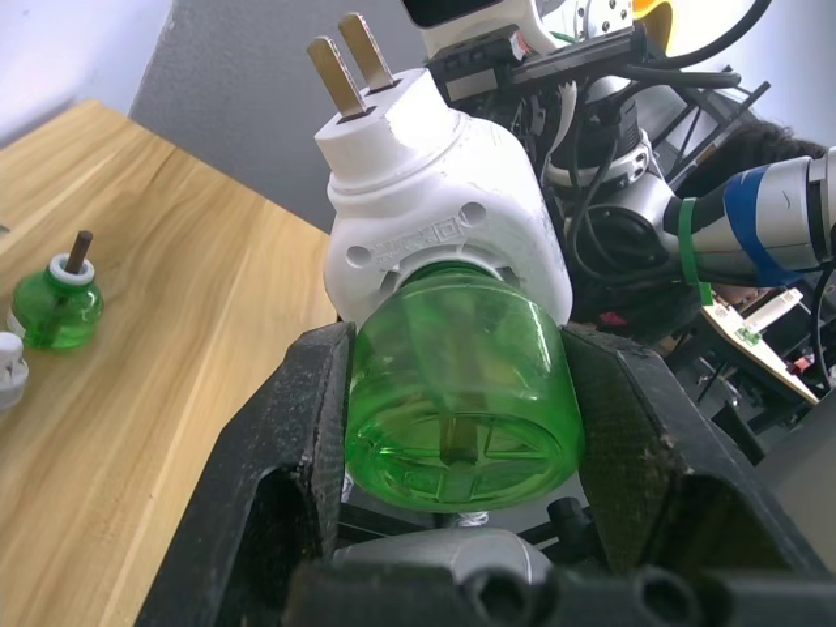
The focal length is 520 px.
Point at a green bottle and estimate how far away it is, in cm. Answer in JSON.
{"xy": [459, 393], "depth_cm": 8.0}
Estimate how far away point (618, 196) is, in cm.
33.9
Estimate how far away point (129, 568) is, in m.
0.199
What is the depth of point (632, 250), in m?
0.357
